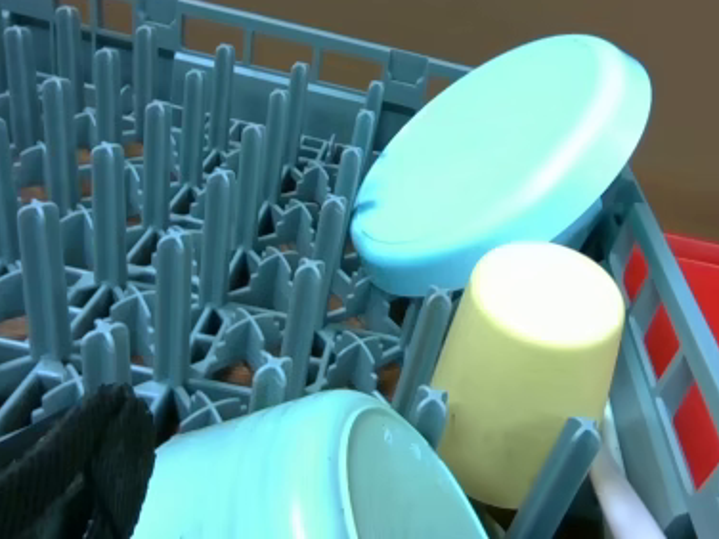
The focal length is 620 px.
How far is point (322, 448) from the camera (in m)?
0.142
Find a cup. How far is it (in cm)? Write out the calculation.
Location: (522, 369)
Endpoints: (482, 499), (566, 249)
Size in pixels = sqrt((566 - 482)^2 + (499 - 249)^2) = 264 px
True size: about 10.2 cm
Depth = focal length * true size / size in pixels = 620 * 10.2 / 264 = 24.0 cm
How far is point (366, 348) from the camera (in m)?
0.298
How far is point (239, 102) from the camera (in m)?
0.491
